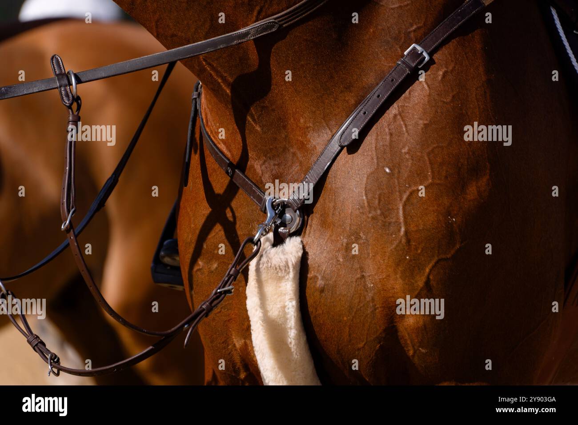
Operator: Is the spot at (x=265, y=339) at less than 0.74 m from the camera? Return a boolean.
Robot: False
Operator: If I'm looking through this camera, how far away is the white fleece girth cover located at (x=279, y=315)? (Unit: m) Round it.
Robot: 1.31 m, roughly.
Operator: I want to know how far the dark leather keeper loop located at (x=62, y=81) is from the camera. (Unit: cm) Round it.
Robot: It's 134 cm away.
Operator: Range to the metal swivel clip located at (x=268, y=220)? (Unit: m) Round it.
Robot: It's 1.29 m away.
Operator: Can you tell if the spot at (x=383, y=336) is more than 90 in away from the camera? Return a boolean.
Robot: False
